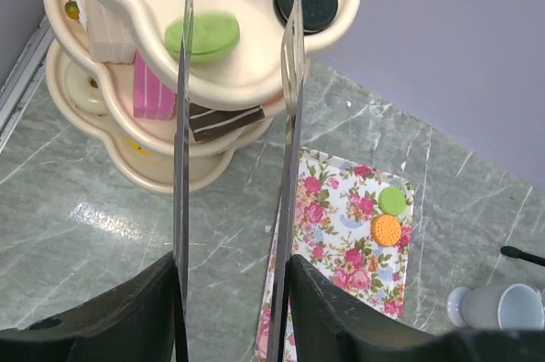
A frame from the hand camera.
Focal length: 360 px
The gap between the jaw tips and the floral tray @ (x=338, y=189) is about 39.9 centimetres.
